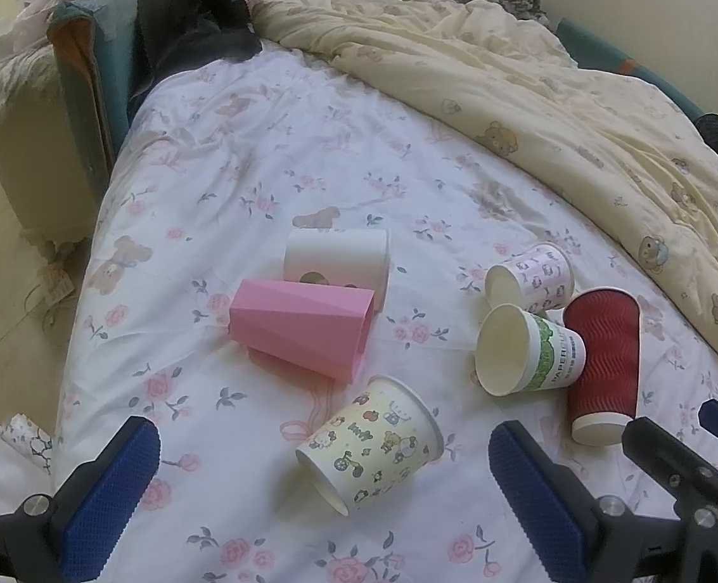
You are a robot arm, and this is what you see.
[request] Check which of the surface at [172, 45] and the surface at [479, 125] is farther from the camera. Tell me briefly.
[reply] Looks like the surface at [172, 45].
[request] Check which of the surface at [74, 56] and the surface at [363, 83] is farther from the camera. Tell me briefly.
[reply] Looks like the surface at [363, 83].
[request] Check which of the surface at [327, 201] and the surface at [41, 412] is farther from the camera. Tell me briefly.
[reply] Looks like the surface at [41, 412].
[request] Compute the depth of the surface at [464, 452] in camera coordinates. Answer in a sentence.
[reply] Its depth is about 27.1 centimetres.
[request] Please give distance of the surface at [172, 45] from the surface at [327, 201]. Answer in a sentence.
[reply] It's about 64.0 centimetres.
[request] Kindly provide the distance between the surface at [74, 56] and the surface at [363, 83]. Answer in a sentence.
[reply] I get 50.9 centimetres.
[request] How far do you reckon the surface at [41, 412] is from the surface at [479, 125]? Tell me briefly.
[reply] About 103.8 centimetres, straight-line.
